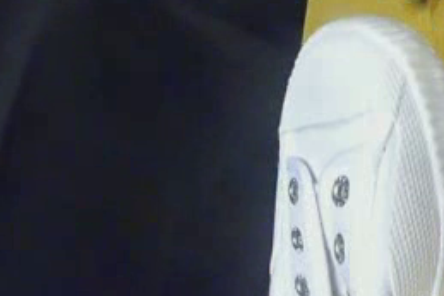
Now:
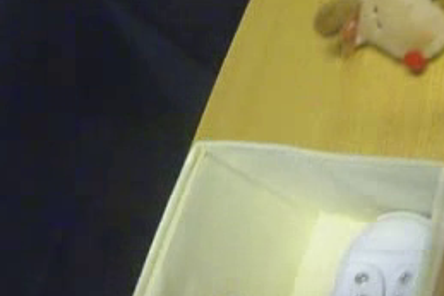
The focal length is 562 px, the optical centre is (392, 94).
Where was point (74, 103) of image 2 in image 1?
[160, 103]
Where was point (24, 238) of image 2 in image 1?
[142, 245]
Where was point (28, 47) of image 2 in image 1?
[99, 58]
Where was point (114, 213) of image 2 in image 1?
[224, 202]
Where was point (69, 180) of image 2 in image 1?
[173, 179]
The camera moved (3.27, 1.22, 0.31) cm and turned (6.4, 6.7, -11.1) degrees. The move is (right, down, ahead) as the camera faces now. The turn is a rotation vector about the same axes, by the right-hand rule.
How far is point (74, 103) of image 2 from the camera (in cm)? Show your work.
In image 1: (160, 103)
Lens distortion: too large to triangulate
Estimated depth: about 84.6 cm
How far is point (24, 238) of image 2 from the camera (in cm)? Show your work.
In image 1: (142, 245)
Lens distortion: too large to triangulate
Estimated depth: about 72.4 cm
